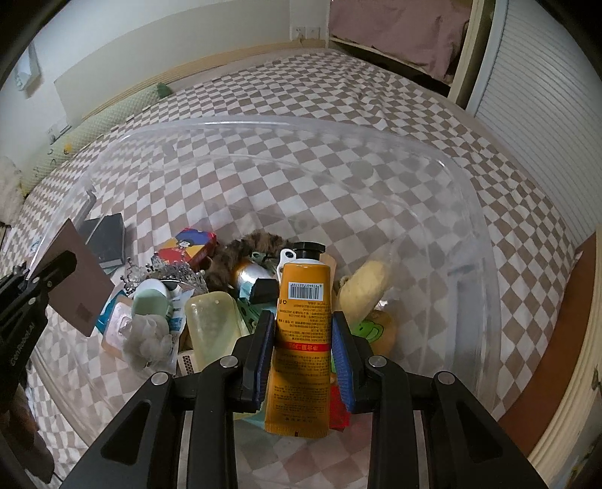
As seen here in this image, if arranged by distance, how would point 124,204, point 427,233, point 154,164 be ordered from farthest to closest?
1. point 154,164
2. point 124,204
3. point 427,233

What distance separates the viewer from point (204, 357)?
17.6 centimetres

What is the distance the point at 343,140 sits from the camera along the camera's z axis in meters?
0.162

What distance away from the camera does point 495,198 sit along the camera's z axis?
1.206 feet

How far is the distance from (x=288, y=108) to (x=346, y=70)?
413mm

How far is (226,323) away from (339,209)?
0.260 metres

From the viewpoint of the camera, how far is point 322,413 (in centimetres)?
10.5

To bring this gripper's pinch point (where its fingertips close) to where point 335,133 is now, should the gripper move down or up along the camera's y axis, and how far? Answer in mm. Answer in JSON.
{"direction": "up", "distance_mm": 133}

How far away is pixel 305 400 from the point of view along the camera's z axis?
4.15 inches

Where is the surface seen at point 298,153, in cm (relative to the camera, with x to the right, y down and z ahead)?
(-1.0, -21.7, 44.4)

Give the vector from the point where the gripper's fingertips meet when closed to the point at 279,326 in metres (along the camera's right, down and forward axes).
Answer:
(-0.013, -0.004, -0.019)

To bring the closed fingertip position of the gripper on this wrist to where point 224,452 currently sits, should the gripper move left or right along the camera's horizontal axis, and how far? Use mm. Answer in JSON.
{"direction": "left", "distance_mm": 21}

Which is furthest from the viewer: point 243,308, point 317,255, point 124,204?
point 124,204

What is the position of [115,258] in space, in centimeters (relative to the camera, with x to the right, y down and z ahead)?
(-33.5, -0.1, 31.6)

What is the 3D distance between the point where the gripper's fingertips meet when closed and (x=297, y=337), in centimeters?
2.2

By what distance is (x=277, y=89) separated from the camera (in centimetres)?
61.0

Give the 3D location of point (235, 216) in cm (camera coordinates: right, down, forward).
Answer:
(-11.2, -7.0, 36.9)

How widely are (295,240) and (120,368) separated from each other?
1.132ft

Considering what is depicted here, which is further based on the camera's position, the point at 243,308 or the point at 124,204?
the point at 124,204

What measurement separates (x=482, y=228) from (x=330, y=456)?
0.276 metres

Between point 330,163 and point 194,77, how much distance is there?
0.908 metres

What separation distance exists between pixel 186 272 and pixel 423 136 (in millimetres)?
598

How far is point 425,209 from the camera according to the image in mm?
366

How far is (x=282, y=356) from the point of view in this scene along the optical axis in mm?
108

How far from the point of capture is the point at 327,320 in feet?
0.361

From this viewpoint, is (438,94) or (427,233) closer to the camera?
(427,233)
